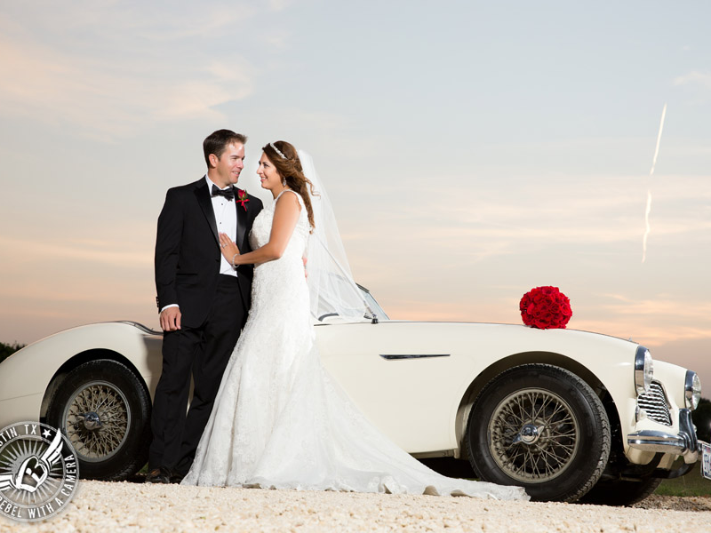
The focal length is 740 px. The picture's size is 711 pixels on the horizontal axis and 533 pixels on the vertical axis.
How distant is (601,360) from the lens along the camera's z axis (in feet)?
17.6

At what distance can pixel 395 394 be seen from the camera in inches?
219

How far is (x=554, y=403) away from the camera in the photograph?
5294 millimetres

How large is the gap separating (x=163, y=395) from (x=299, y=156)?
218cm

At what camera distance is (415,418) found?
18.1ft

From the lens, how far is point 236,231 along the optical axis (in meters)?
6.10

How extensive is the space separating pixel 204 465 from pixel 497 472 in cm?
215

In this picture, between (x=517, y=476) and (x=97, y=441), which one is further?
(x=97, y=441)

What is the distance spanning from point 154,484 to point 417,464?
1.84m

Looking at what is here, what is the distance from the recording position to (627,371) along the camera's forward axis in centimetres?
531

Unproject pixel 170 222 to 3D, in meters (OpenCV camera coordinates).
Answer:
(-1.48, -0.35, 5.95)

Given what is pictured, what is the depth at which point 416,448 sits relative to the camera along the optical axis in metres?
5.48

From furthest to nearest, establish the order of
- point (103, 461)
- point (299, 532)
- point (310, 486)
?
point (103, 461)
point (310, 486)
point (299, 532)

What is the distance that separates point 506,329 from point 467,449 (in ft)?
3.13

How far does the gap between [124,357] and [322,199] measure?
216cm

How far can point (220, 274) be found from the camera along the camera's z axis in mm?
5972

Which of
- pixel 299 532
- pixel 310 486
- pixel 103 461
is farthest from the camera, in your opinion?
pixel 103 461

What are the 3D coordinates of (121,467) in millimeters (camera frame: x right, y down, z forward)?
(-1938, 1667, 6178)

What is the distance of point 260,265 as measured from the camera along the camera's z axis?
5.89 metres

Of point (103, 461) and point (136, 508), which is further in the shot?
point (103, 461)

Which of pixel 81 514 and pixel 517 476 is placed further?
pixel 517 476

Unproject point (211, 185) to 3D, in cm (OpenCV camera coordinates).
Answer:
(-119, -67, 612)

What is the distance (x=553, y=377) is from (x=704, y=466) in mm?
1415
